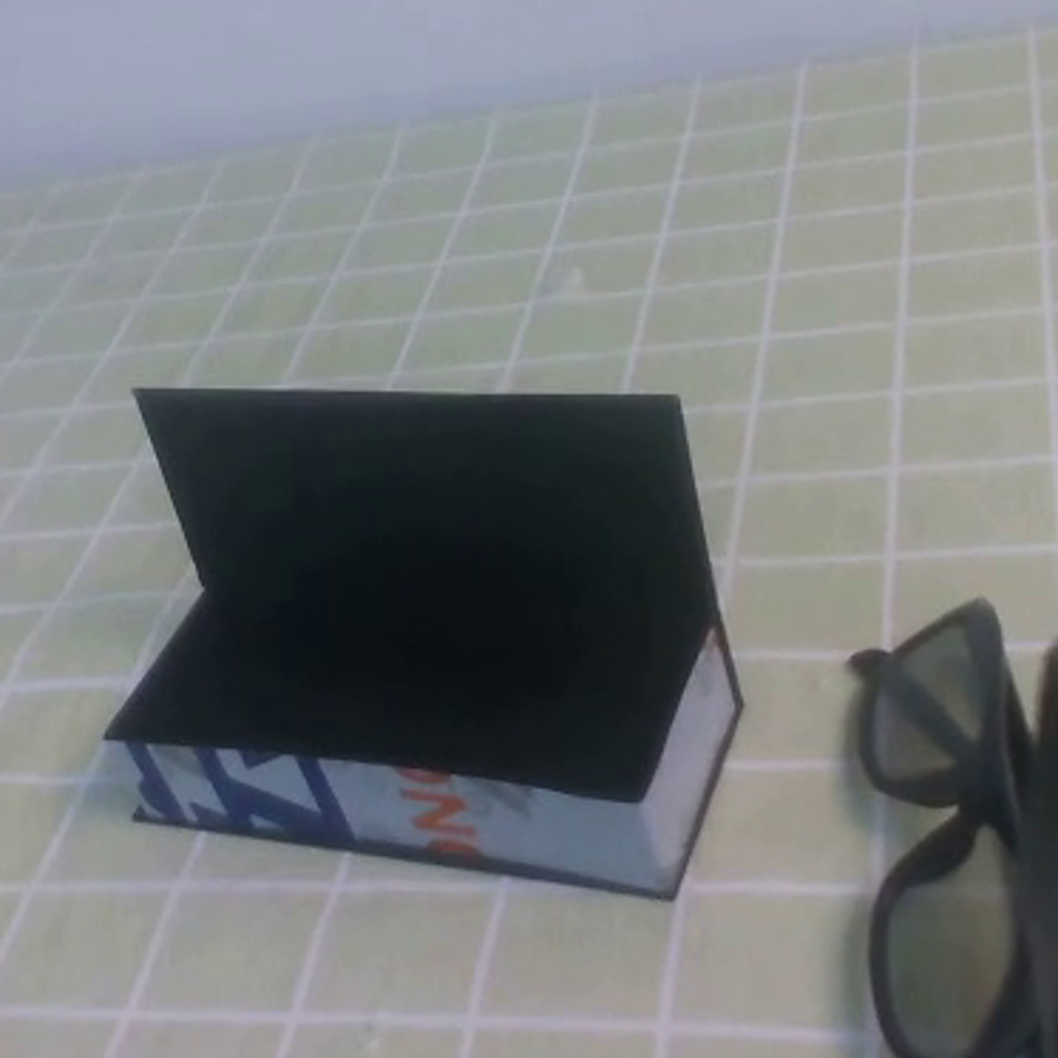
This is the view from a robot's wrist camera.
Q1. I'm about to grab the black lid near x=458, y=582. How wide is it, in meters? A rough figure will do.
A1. 0.10 meters.

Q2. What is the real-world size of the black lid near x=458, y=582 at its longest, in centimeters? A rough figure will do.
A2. 15 centimeters.

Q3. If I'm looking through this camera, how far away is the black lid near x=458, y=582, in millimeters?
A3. 468 millimeters.

